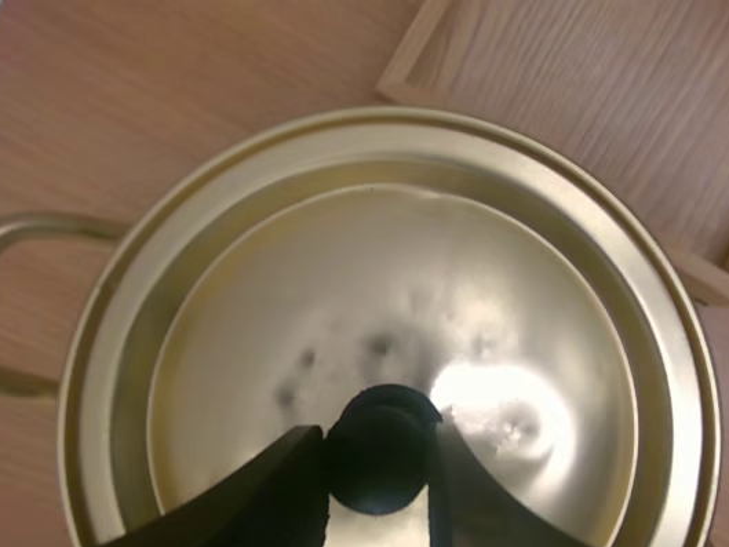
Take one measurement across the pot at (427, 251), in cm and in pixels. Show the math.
Physical size ≈ 16.5 cm
Edge pixels: (88, 304), (717, 398)
Size in pixels = sqrt((717 - 88)^2 + (398 - 304)^2) = 636 px
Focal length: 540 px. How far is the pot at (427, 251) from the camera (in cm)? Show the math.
Depth = focal length * physical size / size in pixels = 540 * 16.5 / 636 = 14.0 cm
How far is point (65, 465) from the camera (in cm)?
13.4
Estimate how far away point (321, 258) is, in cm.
15.0
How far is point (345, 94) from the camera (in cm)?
21.4
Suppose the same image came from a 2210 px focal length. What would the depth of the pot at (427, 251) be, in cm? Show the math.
Depth = focal length * physical size / size in pixels = 2210 * 16.5 / 636 = 57.3 cm
